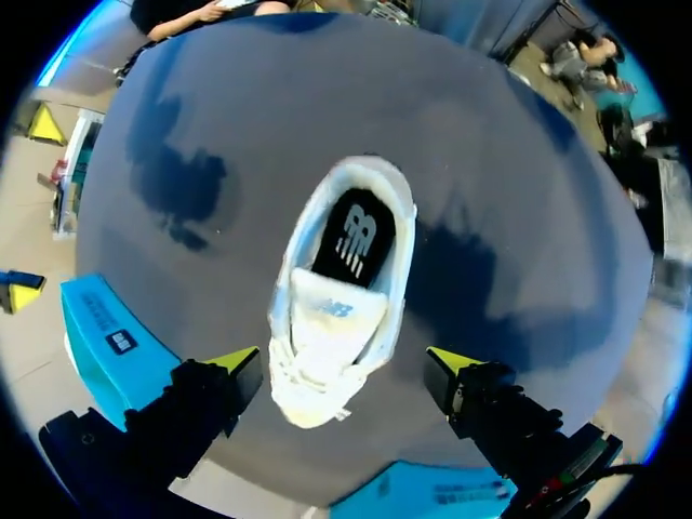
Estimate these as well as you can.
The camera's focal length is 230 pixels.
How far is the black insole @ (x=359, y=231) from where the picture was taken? 20 cm
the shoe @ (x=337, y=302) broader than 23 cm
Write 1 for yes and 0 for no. 0
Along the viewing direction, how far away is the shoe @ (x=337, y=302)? 15 cm
